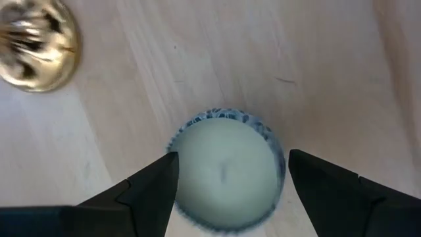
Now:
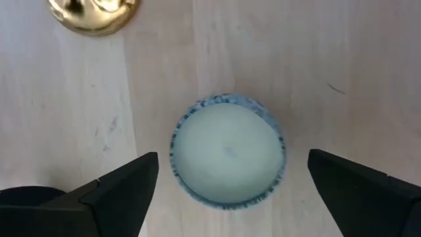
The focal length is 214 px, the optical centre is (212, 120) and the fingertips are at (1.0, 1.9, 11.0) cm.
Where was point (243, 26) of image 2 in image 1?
[179, 44]
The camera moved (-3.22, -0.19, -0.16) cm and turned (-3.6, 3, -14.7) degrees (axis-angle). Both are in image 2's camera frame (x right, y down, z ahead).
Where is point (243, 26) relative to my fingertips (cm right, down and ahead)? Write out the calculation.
Match in image 1: (179, 44)
Lens distortion: small
Corrected for the turn = (179, 44) rotated by (3.6, -3, 14.7) degrees = (189, 20)
Parallax in x = 189 - 243 = -54 px
Pixels from centre = 189 - 212 = -23 px
Depth = (focal length * move right - pixels from centre * move ahead) / parallax = (214 * (-3.22) - (-23) * (-0.16)) / (-54) = (-689.08 - 3.68) / (-54) = -692.76 / (-54) = 12.8 cm
Right of the camera = (x - centre x) * depth / focal length = (243 - 212) * 12.8 / 214 = 1.9 cm
Down from the camera = (y - centre y) * depth / focal length = (26 - 120) * 12.8 / 214 = -5.6 cm
Offset = (right, down, depth) - fingertips = (1.9, -5.6, 12.8) - (1.0, 1.9, 11.0) = (0.9, -7.5, 1.8) cm
Between the fingers? no
